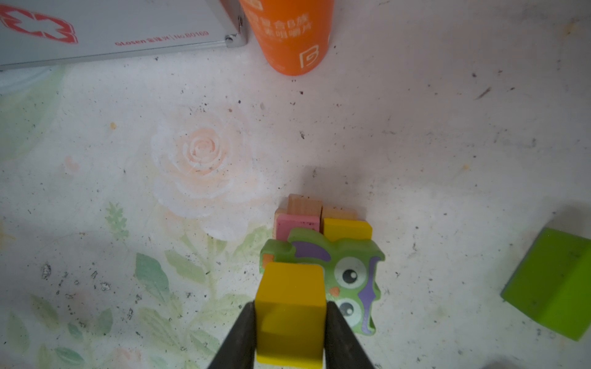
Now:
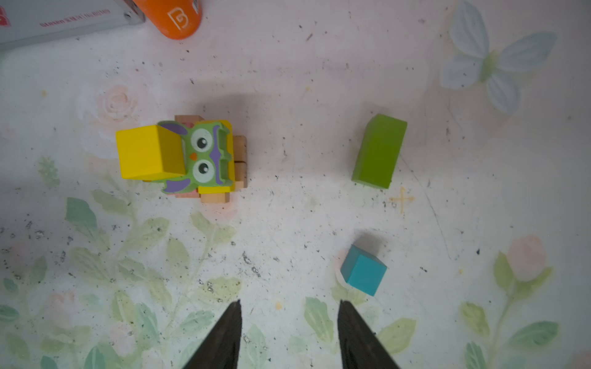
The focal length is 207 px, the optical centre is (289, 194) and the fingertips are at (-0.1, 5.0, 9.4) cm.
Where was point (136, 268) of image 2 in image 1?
[211, 343]
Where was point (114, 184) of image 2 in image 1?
[192, 248]
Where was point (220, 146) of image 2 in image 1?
[375, 284]
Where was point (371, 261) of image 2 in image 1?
out of view
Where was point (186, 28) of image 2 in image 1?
[310, 65]
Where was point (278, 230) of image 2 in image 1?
[386, 335]
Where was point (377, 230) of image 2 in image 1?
[520, 360]
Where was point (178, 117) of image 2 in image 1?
[293, 201]
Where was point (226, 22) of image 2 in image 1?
[361, 56]
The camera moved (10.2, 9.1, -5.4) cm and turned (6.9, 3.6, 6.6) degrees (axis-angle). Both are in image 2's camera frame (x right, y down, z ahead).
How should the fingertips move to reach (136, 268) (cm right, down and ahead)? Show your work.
Match in image 1: (211, 343)
Lens distortion: small
Corrected for the turn = (211, 343) rotated by (-6.9, -3.6, -6.6) degrees = (208, 400)
Parallax in y = 400 − 268 = 132 px
Pixels from centre = 400 − 194 = 206 px
Depth = (focal length × move down − pixels from centre × move ahead) ÷ parallax = (207 × 9.1 − 206 × (-5.4)) ÷ 132 = (1883.7 − (-1112.4)) ÷ 132 = 2996.1 ÷ 132 = 22.7 cm
Right of the camera ≈ -16.8 cm
Down from the camera ≈ 7.6 cm
From the fingertips = (right, down, depth) − fingertips = (-16.8, 7.6, 22.7) − (-0.1, 5.0, 9.4) = (-16.7, 2.6, 13.3) cm
If I closed now, would that point be between the fingertips? no
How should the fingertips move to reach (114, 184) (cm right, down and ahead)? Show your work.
Match in image 1: (192, 248)
Lens distortion: small
Corrected for the turn = (192, 248) rotated by (-6.9, -3.6, -6.6) degrees = (180, 290)
Parallax in y = 290 − 184 = 106 px
Pixels from centre = 290 − 194 = 96 px
Depth = (focal length × move down − pixels from centre × move ahead) ÷ parallax = (207 × 9.1 − 96 × (-5.4)) ÷ 106 = (1883.7 − (-518.4)) ÷ 106 = 2402.1 ÷ 106 = 22.7 cm
Right of the camera = (x − centre x) × depth ÷ focal length = (114 − 289) × 22.7 ÷ 207 = -19.2 cm
Down from the camera = (y − centre y) × depth ÷ focal length = (184 − 194) × 22.7 ÷ 207 = -1.1 cm
From the fingertips = (right, down, depth) − fingertips = (-19.2, -1.1, 22.7) − (-0.1, 5.0, 9.4) = (-19.1, -6.1, 13.3) cm
If I closed now, would that point be between the fingertips? no
